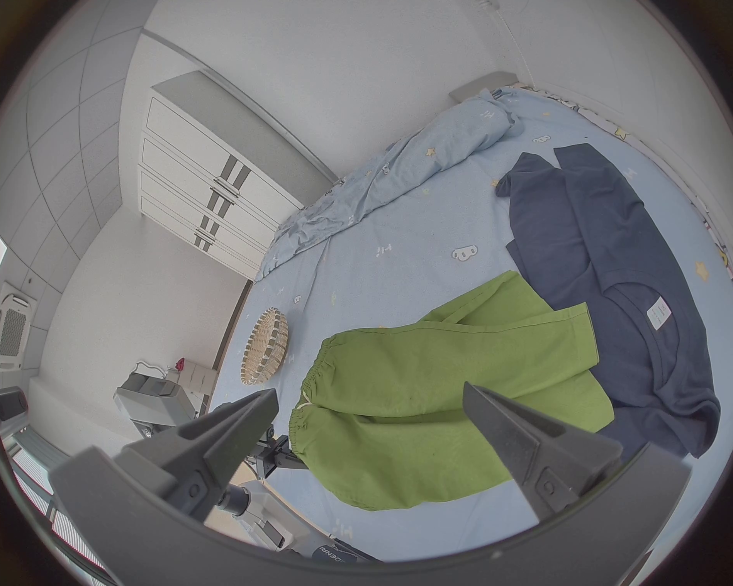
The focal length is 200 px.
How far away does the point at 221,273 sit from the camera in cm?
288.9

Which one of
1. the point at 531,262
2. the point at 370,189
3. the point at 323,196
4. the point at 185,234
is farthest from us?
the point at 185,234

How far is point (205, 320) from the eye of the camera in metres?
2.674

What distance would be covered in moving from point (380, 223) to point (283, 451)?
65.6 centimetres

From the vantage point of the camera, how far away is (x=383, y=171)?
0.665 meters

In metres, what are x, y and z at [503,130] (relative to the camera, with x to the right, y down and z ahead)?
(0.388, -0.459, 0.396)

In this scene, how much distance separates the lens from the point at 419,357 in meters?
0.289

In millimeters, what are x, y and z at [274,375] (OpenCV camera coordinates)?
(-297, 267, 585)

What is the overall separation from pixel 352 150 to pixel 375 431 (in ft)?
5.893

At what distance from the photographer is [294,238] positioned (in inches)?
38.92

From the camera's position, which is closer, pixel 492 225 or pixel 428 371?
pixel 428 371

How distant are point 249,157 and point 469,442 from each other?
166.5 centimetres

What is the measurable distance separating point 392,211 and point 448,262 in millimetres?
313

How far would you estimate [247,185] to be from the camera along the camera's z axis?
121.6cm

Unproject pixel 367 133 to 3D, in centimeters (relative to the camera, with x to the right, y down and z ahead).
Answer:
(0.9, -122.3, 128.2)

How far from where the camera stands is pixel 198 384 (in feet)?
7.421

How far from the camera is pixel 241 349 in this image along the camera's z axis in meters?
0.937

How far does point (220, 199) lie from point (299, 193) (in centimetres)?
69.8

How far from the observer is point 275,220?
4.968 ft

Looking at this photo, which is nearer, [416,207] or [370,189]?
[416,207]

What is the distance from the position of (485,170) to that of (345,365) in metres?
0.587

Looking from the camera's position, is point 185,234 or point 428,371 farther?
point 185,234

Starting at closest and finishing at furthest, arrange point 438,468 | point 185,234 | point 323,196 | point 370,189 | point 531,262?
point 438,468
point 531,262
point 370,189
point 323,196
point 185,234
